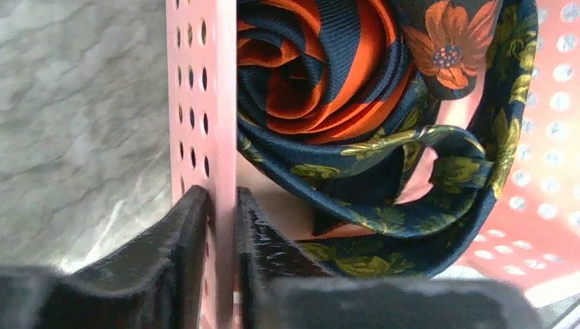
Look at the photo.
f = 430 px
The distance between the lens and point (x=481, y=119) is 22 centimeters.
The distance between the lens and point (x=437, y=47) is 17 centimeters.
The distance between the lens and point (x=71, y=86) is 17 centimeters.
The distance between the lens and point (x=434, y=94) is 19 centimeters.
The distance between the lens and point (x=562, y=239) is 24 centimeters.
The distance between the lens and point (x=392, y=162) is 22 centimeters.
